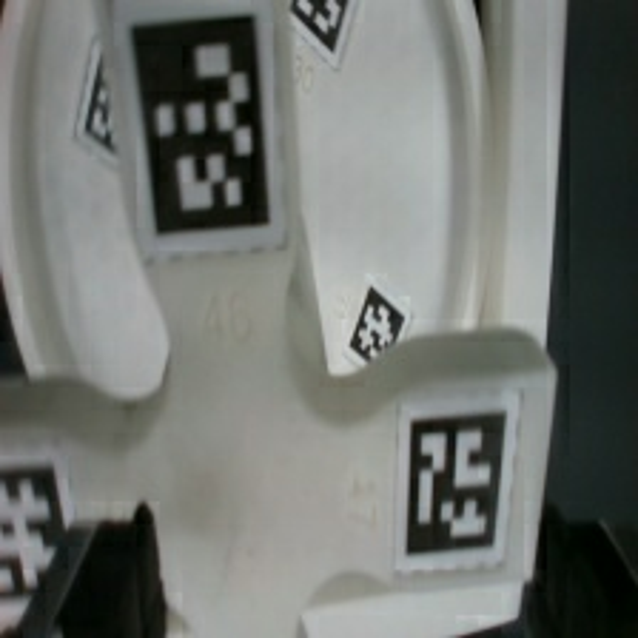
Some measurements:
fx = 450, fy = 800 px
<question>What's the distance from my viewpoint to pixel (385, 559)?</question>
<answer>Pixel (385, 559) has a depth from the camera of 0.102 meters.</answer>
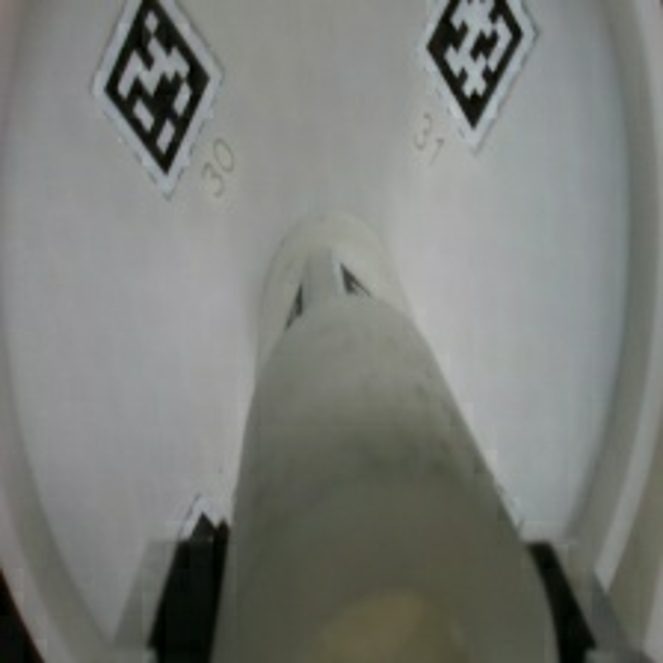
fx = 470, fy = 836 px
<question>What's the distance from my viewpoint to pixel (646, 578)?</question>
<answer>Pixel (646, 578) has a depth from the camera of 0.151 meters.</answer>
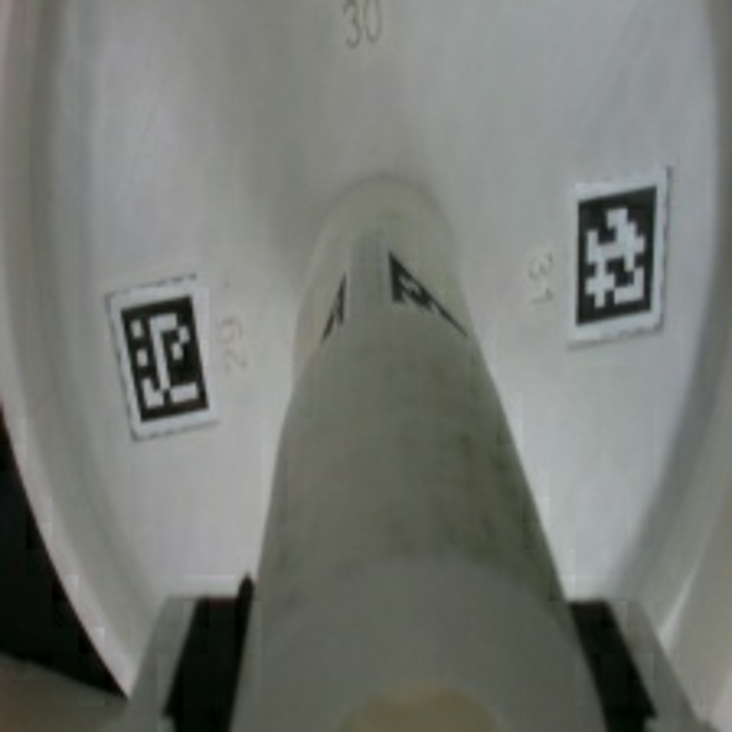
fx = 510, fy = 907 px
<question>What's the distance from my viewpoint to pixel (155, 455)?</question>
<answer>Pixel (155, 455) has a depth from the camera of 0.157 meters.</answer>
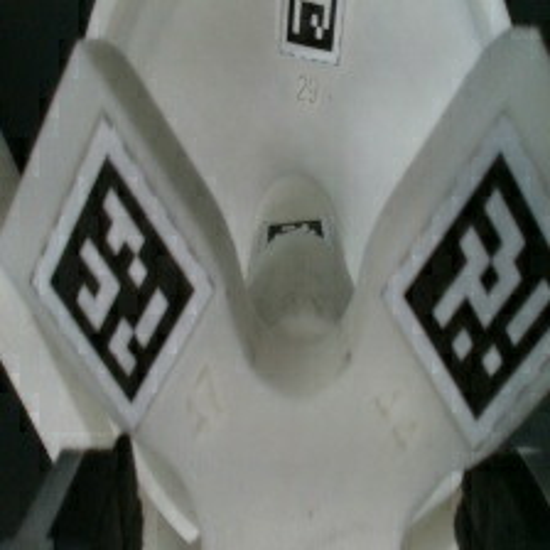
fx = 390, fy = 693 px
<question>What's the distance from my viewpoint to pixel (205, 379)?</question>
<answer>Pixel (205, 379) has a depth from the camera of 0.074 meters.</answer>
